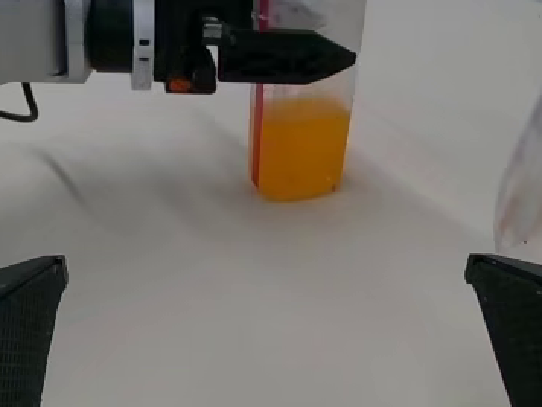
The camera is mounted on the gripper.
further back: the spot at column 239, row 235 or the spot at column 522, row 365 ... spot at column 239, row 235
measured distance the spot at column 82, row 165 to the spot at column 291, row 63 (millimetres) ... 164
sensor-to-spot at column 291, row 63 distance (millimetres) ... 322
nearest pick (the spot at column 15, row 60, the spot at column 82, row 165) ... spot at column 15, row 60
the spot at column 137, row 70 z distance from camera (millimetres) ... 320
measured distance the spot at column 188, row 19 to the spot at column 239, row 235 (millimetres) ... 122
